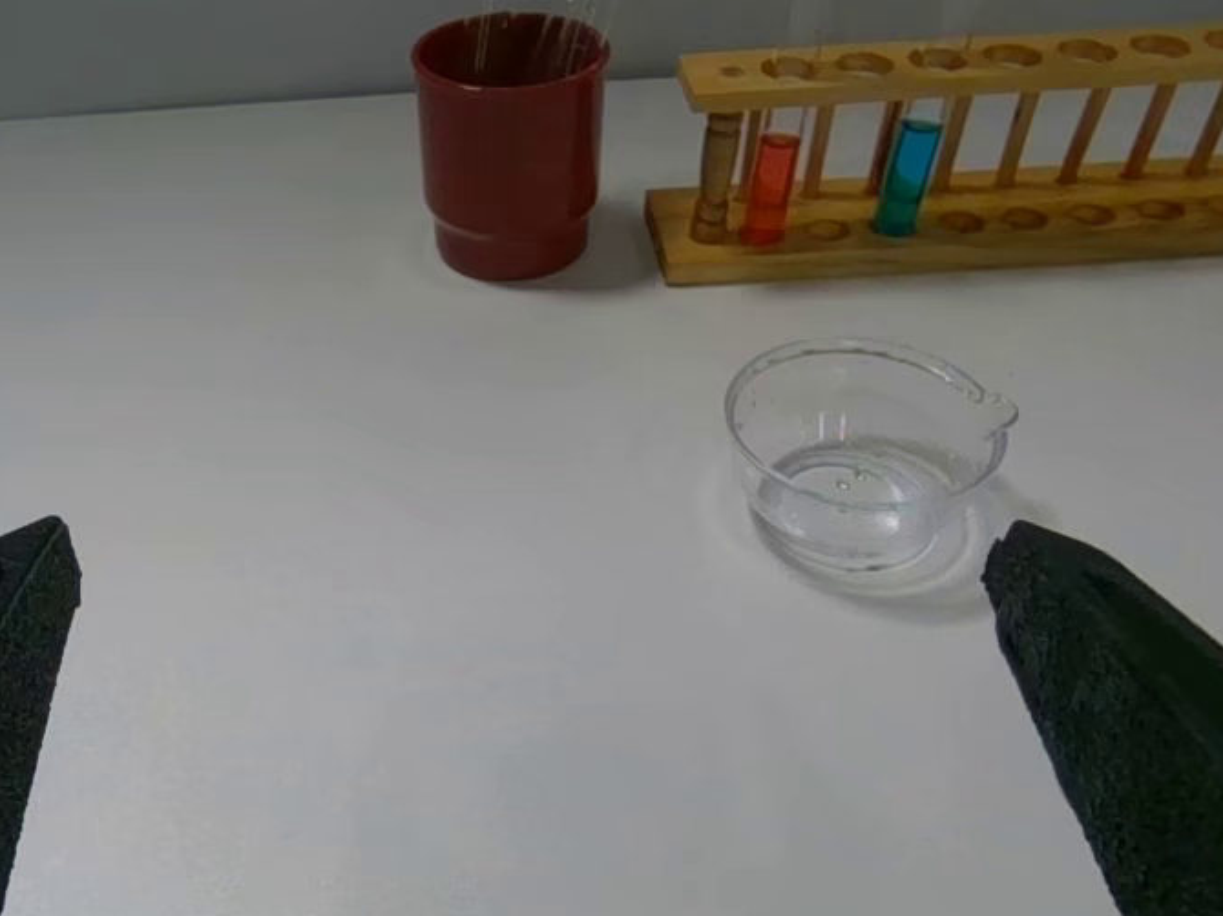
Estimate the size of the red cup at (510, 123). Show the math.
Real size ≈ 11.4 cm
Endpoints: (510, 13), (510, 280)
Size in the image = 280 - 13 = 267 px
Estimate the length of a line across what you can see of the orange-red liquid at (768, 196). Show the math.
Real size ≈ 4.5 cm
Endpoints: (761, 244), (779, 134)
Size in the image = √((779 - 761)² + (244 - 134)²) = 111 px
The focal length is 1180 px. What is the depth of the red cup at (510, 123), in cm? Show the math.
Distance = focal length · real size / size in the image = 1180 · 11.4 / 267 = 50.4 cm
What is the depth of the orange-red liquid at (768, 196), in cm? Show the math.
Distance = focal length · real size / size in the image = 1180 · 4.5 / 111 = 47.8 cm
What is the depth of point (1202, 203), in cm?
51.2
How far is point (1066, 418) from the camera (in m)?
0.438
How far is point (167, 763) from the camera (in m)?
0.352
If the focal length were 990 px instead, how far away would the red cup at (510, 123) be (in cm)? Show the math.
Distance = focal length · real size / size in the image = 990 · 11.4 / 267 = 42.3 cm
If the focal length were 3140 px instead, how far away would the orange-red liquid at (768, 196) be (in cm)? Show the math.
Distance = focal length · real size / size in the image = 3140 · 4.5 / 111 = 127.3 cm
